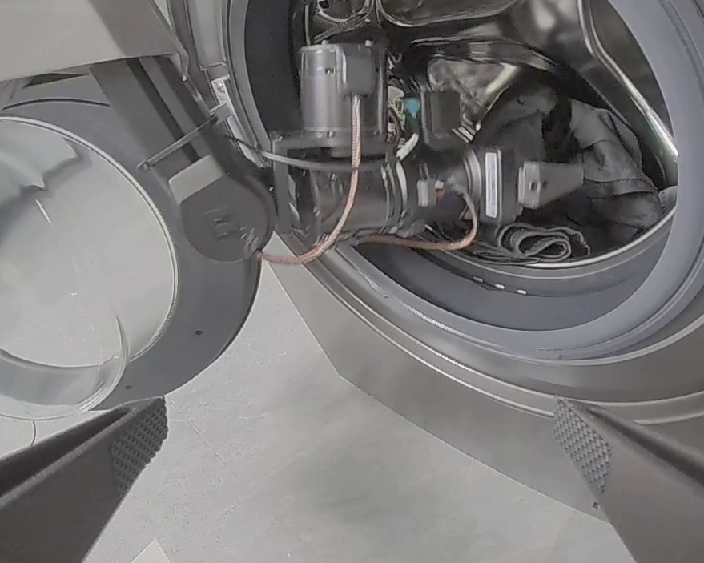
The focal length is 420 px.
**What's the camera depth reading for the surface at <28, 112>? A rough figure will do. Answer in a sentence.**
Looking through the camera, the surface at <28, 112> is about 27 centimeters away.

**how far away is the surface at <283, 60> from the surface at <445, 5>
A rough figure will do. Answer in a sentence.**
The estimated distance from the surface at <283, 60> to the surface at <445, 5> is 26 centimeters.

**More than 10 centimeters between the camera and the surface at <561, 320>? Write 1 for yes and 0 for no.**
1

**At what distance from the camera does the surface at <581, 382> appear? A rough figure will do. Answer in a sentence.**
The depth of the surface at <581, 382> is 27 centimeters.

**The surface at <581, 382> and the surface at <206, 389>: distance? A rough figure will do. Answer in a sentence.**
From the surface at <581, 382> to the surface at <206, 389> it is 73 centimeters.

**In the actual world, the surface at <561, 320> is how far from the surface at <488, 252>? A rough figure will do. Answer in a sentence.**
Taking depth into account, the surface at <561, 320> and the surface at <488, 252> are 11 centimeters apart.

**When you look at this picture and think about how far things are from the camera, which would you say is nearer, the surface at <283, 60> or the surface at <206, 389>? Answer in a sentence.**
Of the surface at <283, 60> and the surface at <206, 389>, the one in front from the camera's view is the surface at <283, 60>.

